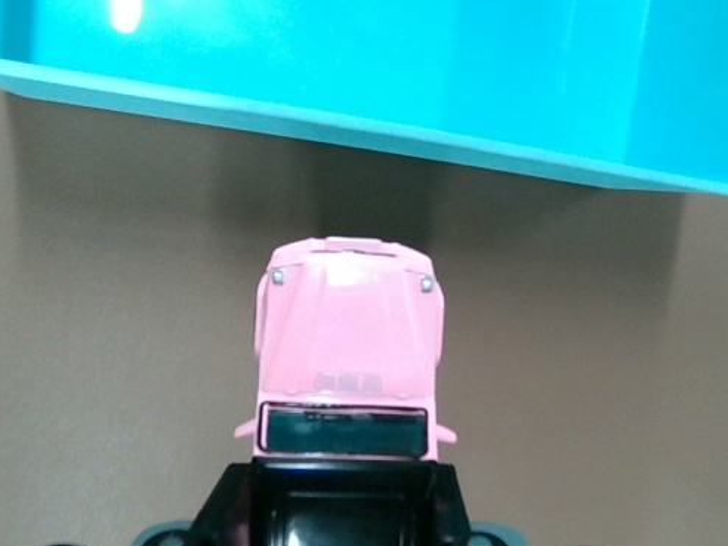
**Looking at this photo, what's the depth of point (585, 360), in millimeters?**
Looks like 312 mm.

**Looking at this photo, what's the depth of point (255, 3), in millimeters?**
Looks like 257 mm.

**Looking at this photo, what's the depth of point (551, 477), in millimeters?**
Looks like 314 mm.

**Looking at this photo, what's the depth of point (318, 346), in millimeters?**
Looks like 146 mm.

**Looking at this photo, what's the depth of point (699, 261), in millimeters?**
Looks like 323 mm.

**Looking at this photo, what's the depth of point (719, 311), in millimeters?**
Looks like 329 mm.

